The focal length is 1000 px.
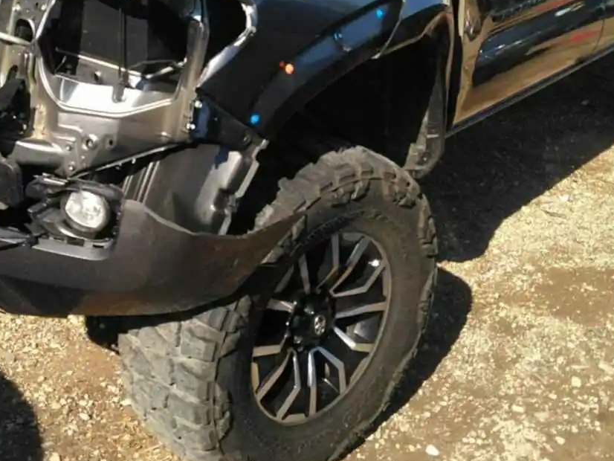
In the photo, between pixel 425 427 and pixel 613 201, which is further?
pixel 613 201

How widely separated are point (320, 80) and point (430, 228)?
0.73 m

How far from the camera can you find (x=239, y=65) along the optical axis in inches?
89.0

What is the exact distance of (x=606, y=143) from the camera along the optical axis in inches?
227

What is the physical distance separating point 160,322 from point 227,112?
60 cm

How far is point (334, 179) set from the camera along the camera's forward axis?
2.65 metres

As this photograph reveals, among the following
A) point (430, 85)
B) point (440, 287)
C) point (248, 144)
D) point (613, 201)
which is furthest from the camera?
point (613, 201)

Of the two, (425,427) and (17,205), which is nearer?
(17,205)

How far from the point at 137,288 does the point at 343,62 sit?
30.6 inches

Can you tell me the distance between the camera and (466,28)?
10.1 ft

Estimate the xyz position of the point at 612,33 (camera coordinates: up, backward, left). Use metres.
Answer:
(0.83, -4.30, -1.27)

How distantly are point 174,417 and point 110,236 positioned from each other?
58 centimetres

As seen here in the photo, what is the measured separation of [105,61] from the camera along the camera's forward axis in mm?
2370

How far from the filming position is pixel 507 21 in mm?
3350

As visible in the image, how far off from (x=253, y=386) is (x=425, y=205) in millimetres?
765

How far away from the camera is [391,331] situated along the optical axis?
302 centimetres

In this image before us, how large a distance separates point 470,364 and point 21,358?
1.52m

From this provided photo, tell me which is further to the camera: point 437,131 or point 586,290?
point 586,290

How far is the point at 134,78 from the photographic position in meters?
2.33

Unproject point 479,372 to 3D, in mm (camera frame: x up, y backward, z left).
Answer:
(-470, -3553, -575)

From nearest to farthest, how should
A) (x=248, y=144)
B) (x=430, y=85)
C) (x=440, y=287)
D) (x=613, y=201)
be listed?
(x=248, y=144) < (x=430, y=85) < (x=440, y=287) < (x=613, y=201)

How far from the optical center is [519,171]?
5.22 m

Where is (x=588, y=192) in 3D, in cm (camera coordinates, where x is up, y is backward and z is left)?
(19, -509, -136)
